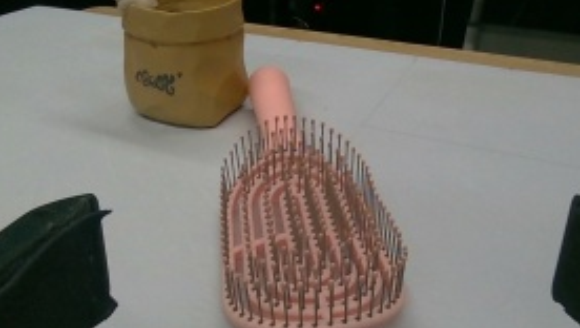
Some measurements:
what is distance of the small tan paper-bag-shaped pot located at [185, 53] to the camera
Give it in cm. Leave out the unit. 28.0
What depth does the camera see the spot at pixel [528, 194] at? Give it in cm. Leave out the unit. 23.2
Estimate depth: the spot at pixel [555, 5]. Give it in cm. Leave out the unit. 148.1
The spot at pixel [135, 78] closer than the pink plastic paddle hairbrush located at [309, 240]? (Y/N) N
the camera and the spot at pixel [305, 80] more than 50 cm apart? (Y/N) N
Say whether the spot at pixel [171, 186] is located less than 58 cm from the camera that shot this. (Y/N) Y
